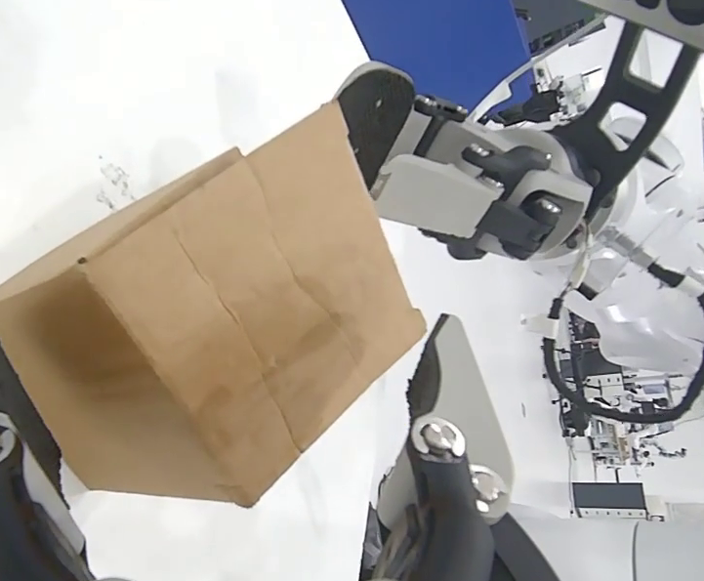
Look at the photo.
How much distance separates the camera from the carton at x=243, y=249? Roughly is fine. around 12 centimetres
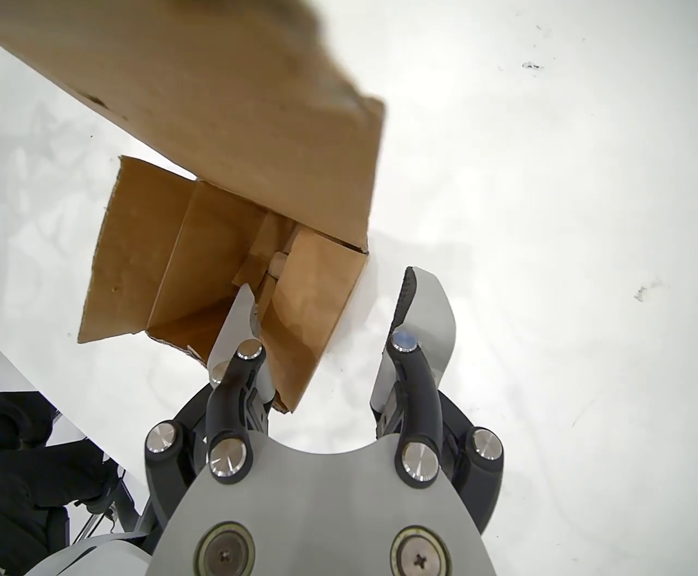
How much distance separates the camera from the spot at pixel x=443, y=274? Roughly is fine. around 17 centimetres
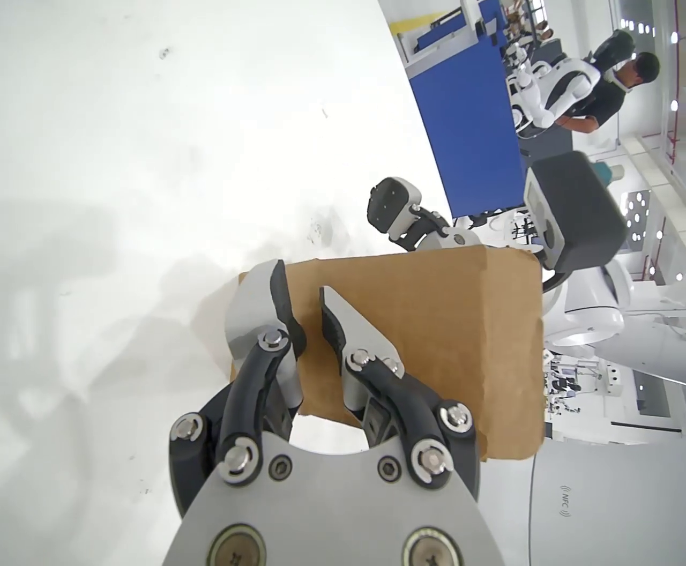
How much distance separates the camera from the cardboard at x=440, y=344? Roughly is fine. around 11 centimetres
